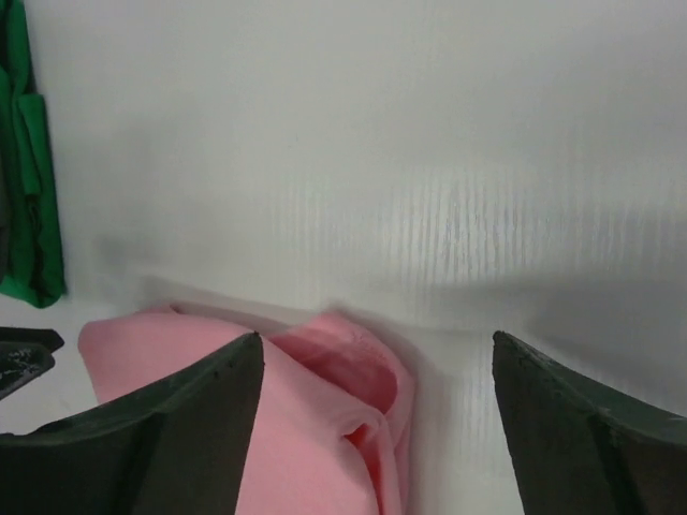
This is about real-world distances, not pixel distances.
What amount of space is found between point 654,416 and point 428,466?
127 millimetres

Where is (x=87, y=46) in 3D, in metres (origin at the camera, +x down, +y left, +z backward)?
(-0.139, 0.167, -0.321)

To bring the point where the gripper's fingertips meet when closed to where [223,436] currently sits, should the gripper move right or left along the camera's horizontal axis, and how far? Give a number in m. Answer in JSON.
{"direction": "left", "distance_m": 0.039}

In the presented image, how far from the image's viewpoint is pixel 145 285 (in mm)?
316

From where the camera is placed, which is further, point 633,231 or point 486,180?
point 486,180

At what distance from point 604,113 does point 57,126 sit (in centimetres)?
38.3

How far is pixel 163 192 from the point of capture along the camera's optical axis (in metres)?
0.28

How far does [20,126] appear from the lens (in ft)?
1.24

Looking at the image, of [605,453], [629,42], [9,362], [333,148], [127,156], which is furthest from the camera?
[127,156]

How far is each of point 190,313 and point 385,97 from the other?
18.0 cm

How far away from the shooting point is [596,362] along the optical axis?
0.450 ft

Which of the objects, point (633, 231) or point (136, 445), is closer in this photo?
point (136, 445)

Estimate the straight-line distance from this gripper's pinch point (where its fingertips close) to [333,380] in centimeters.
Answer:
6.3

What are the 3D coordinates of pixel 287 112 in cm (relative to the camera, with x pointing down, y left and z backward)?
(-6.4, 2.4, -20.9)

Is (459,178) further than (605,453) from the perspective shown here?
Yes

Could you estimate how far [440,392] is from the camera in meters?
0.18

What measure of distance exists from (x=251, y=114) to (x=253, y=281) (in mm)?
82

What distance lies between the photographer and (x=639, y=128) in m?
0.12

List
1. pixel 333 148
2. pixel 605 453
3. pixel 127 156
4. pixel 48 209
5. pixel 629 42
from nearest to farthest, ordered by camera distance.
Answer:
pixel 605 453 → pixel 629 42 → pixel 333 148 → pixel 127 156 → pixel 48 209

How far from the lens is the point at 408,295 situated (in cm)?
18.0

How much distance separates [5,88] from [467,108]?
1.234 ft

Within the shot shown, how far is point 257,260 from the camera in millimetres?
238

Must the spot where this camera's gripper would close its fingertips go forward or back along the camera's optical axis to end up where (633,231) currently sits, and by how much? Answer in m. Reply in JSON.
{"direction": "back", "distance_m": 0.021}

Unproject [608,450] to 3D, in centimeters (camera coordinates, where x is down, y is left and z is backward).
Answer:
(3.1, -4.2, -6.9)

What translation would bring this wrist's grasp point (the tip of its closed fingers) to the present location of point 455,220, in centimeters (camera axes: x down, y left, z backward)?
(-4.1, -2.9, -1.5)

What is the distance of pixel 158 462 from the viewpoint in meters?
0.08
